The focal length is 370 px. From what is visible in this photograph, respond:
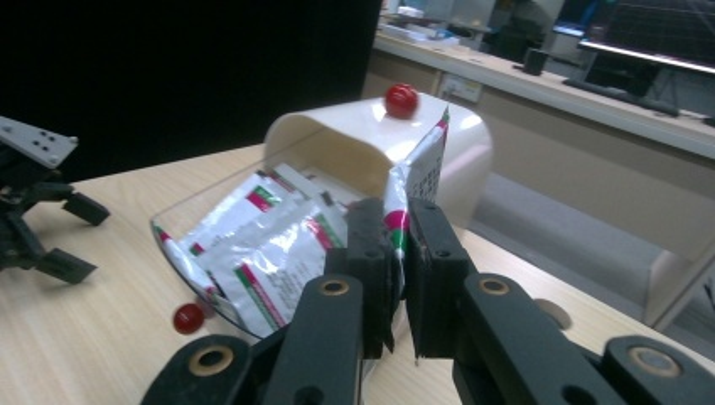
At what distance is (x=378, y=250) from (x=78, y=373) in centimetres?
31.5

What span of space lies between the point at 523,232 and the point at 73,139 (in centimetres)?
187.2

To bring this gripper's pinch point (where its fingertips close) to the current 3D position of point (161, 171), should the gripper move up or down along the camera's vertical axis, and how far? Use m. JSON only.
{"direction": "up", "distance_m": 0.052}

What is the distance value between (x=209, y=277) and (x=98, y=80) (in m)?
0.842

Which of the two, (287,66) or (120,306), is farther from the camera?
(287,66)

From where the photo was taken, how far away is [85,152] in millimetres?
836

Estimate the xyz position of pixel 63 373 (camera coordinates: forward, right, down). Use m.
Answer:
(0.273, -0.220, 0.129)

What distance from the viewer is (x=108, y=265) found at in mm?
370

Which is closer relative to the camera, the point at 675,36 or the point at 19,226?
the point at 19,226

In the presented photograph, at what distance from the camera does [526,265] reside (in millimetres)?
511

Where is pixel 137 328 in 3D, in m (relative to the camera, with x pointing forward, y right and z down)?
(0.317, -0.191, 0.110)

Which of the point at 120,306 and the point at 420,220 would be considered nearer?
the point at 420,220

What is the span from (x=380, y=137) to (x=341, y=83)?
49.36 inches

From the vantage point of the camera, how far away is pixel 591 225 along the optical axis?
79.79 inches

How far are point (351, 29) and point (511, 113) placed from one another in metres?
0.719

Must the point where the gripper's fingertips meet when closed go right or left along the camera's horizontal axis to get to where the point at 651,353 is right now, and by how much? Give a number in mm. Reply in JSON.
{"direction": "right", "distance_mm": 35}

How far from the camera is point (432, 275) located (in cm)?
7.4

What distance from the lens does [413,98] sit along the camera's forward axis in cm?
25.5

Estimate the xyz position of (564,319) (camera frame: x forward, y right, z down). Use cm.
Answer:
(43.1, 24.5, 13.9)

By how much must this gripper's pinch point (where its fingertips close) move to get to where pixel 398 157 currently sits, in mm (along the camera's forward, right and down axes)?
(100, 15, -32)

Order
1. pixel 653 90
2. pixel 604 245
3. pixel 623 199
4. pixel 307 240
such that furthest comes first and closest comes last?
pixel 604 245
pixel 653 90
pixel 623 199
pixel 307 240

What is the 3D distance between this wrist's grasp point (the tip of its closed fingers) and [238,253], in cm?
11.1

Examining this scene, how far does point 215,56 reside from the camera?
0.977m

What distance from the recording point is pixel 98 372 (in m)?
0.279

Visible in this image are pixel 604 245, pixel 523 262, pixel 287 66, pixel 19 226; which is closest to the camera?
pixel 19 226

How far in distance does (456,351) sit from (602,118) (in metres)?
1.508

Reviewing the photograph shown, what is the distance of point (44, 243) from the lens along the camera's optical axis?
37.7 centimetres
